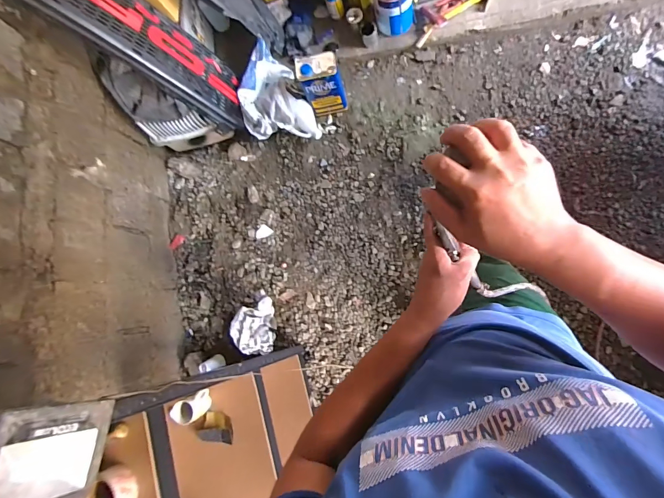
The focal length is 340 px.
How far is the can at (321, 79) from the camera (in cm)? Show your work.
Edge pixels: (313, 55), (329, 115)
Physical size ~ 28.0 cm
Size in the image = sqrt((329 - 313)**2 + (115 - 55)**2) = 62 px
Depth = focal length * physical size / size in the image = 340 * 28.0 / 62 = 153.5 cm
